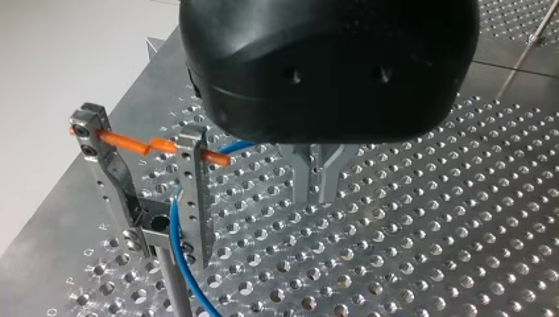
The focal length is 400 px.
[request] So how far is point (534, 184) from point (429, 258)? Measure in centimetres. Just the number.
[reply] 13.0
[request] What's the z-distance of point (265, 161) from the camera? Measure in centimetres. Just the number.
[reply] 32.2
[request] In this picture, how far from the camera is point (429, 258)? Measure in centimetres. Just the number.
[reply] 27.6
[request] Next: point (139, 295) or point (534, 184), which is closer to the camera?
[reply] point (139, 295)
[request] Please report the distance between the lens and point (484, 143). Measure in centimetres. Just the number.
[reply] 35.9
[request] distance camera point (263, 281)
Measure in centimetres. Just the number.
[reply] 25.4
[request] I need to know: is point (537, 54) over 60 centimeters from the camera?
[reply] no
[request] need distance point (139, 295) to point (265, 161)
Measure in centimetres. Just the number.
[reply] 13.5
